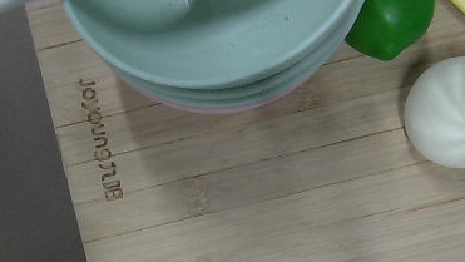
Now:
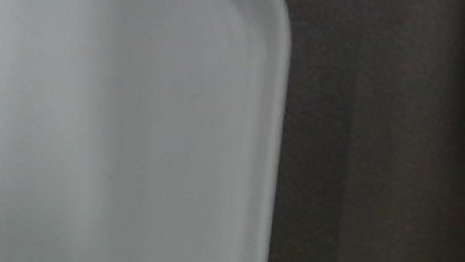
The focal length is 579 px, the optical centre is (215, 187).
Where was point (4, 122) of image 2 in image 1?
out of view
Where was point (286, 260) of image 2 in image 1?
out of view
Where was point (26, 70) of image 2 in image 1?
out of view
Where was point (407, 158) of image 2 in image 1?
out of view
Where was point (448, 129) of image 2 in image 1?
out of view
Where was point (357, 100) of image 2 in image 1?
out of view
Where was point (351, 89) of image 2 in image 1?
out of view
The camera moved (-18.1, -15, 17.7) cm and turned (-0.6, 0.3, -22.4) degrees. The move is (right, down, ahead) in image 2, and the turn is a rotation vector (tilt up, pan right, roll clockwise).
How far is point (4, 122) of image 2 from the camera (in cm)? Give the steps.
Same point in image 1: out of view, so can't triangulate
Estimated depth ≈ 16.0 cm
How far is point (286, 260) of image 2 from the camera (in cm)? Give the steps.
Same point in image 1: out of view, so can't triangulate
Estimated depth ≈ 16.1 cm
